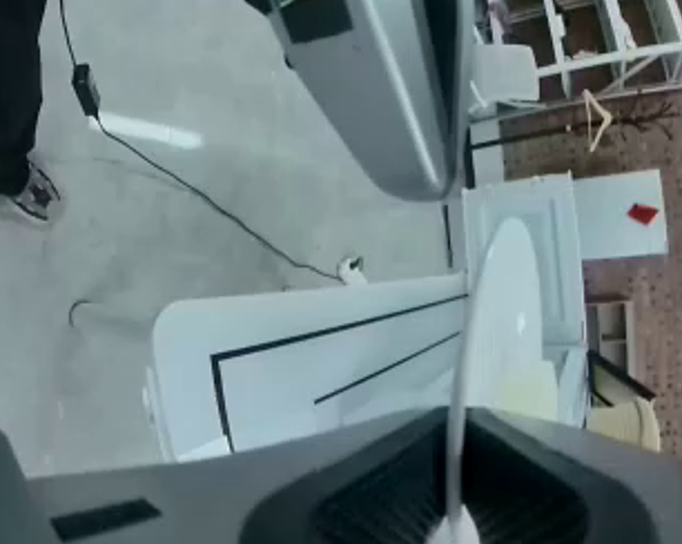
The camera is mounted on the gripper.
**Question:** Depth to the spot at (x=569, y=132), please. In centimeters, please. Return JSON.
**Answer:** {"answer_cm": 198.9}

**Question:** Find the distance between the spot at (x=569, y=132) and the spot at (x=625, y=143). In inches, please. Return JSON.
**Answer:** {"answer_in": 17.5}

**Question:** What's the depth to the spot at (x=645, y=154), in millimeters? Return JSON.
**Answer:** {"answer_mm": 1637}

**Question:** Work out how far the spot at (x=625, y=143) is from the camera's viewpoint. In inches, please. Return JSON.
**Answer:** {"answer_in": 68.0}

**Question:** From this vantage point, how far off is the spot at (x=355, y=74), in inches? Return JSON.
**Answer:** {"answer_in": 3.5}

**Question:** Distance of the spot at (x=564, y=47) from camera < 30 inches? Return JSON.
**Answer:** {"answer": false}

